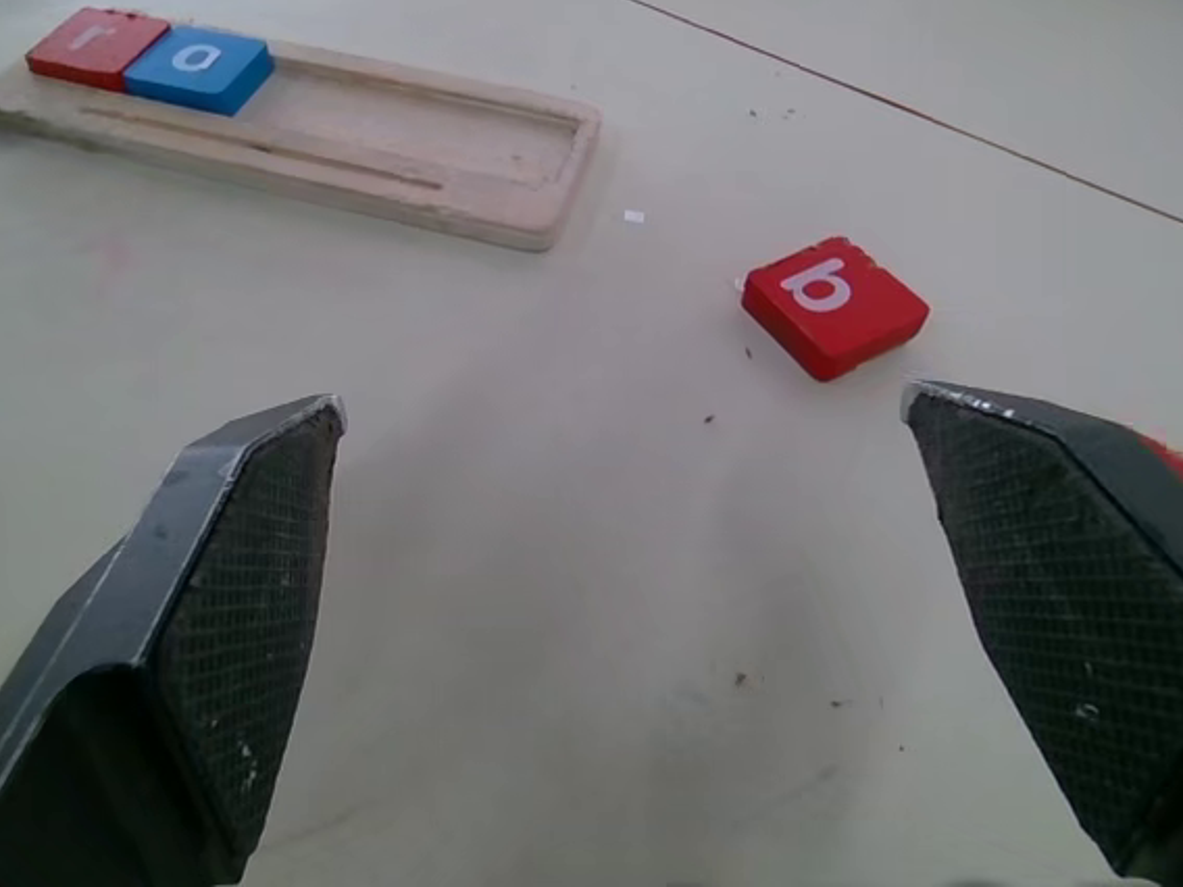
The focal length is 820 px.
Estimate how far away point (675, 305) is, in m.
0.186
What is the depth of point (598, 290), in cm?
18.8
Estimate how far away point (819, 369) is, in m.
0.173
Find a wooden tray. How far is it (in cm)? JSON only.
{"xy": [430, 148], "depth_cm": 21.6}
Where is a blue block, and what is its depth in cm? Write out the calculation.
Position in the image: (203, 69)
Edge pixels: (142, 55), (264, 82)
Size in the image = √((264 − 142)² + (82 − 55)²) = 125 px
Real size ≈ 3.4 cm
Depth = focal length × real size / size in the image = 820 × 3.4 / 125 = 22.3 cm
